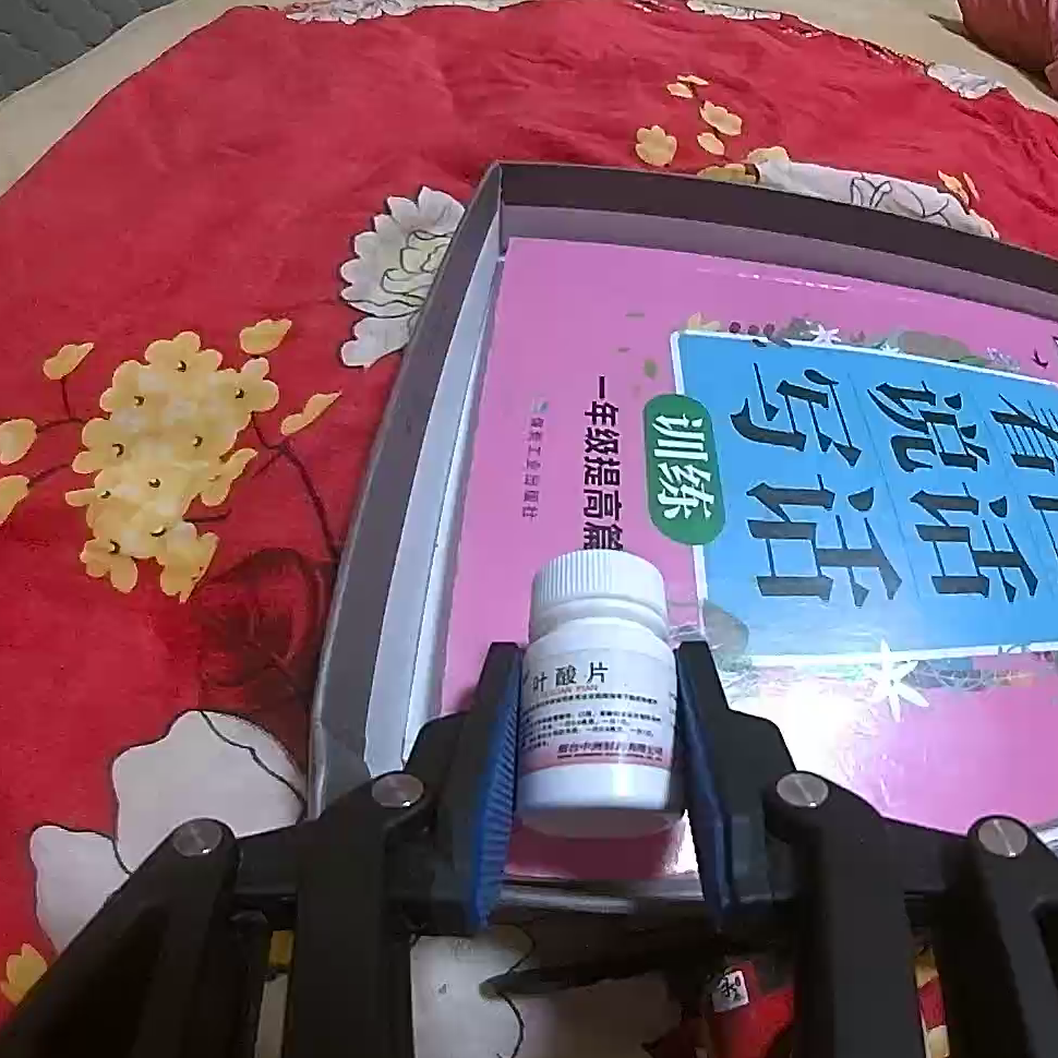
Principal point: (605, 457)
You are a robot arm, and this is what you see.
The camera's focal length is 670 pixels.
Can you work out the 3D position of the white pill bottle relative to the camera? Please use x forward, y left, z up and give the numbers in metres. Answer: (0.101, 0.001, -0.031)
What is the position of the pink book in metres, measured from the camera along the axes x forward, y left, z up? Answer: (0.173, -0.061, -0.006)
